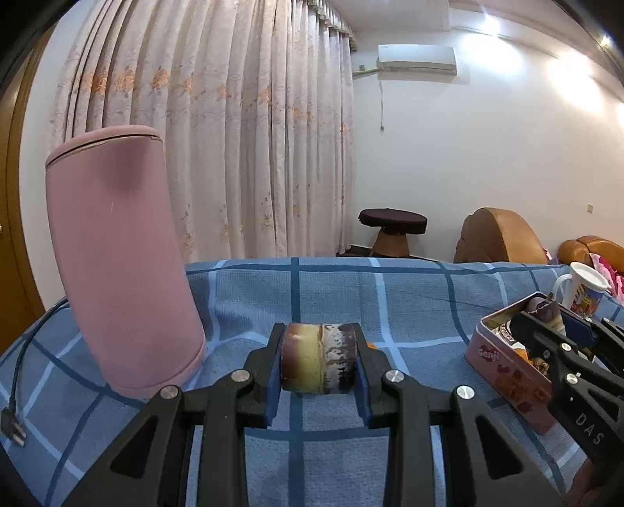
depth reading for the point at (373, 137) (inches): 87.7
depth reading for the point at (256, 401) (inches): 2.7
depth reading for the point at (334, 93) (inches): 68.2
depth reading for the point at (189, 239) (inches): 37.6
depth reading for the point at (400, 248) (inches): 80.6
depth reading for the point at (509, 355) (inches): 6.3
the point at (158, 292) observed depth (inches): 6.5
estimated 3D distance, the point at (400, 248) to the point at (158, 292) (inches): 82.4
